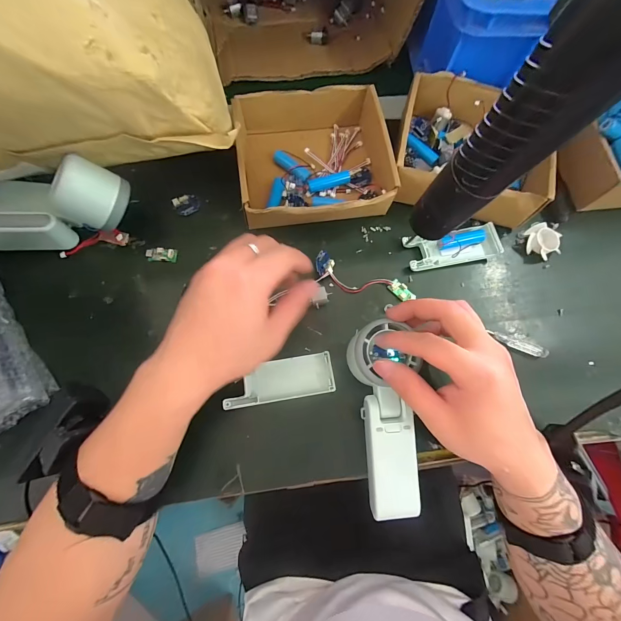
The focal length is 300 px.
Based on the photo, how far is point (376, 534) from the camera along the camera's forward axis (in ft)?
1.36

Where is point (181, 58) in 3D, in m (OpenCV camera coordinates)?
(-0.107, -0.209, 0.251)

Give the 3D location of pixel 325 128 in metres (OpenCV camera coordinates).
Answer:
(0.019, -0.228, 0.380)

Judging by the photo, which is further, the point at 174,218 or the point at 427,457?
the point at 174,218

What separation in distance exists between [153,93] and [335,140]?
0.709ft

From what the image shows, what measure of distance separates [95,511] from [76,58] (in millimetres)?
310

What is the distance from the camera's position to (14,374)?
260 mm

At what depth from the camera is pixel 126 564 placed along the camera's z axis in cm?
22.0

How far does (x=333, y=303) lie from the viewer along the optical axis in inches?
12.91

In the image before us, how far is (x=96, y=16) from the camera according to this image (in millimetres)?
212

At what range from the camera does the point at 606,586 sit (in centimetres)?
23.6

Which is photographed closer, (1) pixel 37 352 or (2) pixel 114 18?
(2) pixel 114 18

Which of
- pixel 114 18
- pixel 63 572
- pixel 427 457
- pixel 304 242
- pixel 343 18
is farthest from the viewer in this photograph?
pixel 343 18

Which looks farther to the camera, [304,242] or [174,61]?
[304,242]

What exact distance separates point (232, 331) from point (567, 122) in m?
0.20

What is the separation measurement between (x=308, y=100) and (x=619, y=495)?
36.67 inches

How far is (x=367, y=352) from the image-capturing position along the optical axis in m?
0.26

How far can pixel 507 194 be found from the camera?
32.3cm

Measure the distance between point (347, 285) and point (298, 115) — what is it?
0.701 ft

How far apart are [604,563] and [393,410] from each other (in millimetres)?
196

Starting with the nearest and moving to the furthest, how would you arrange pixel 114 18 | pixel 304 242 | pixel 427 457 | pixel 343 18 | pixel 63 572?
pixel 63 572
pixel 114 18
pixel 427 457
pixel 304 242
pixel 343 18

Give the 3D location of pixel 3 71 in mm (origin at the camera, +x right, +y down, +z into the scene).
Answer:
(-216, -168, 213)

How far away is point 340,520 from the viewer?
0.43 m
